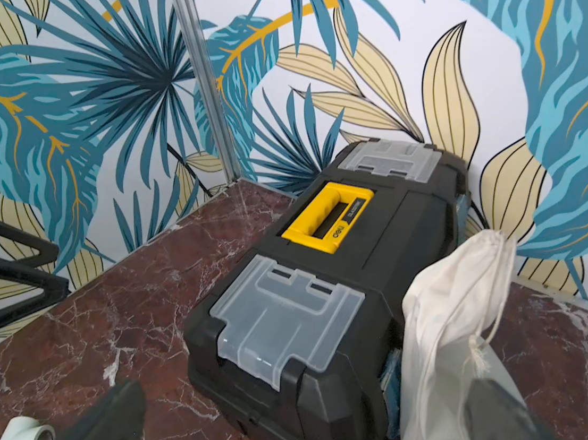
The along-axis distance from the fingertips to the bag at x=455, y=297 works out to 5.2 in.
The axial distance from the jaws to the labelled toolbox at x=296, y=328 is 6.7 in.
To grasp the bag at x=455, y=297, the jaws have to slide right.
